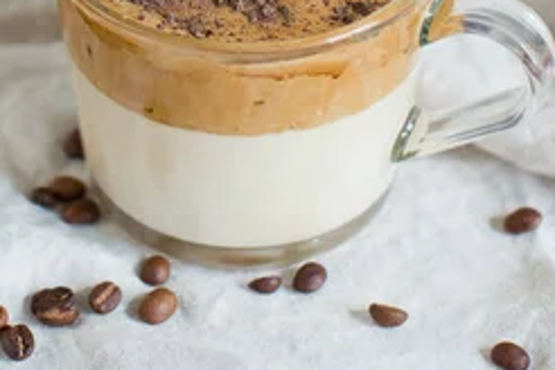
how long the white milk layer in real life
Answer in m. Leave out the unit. 0.071
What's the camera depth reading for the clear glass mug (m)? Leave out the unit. 0.592
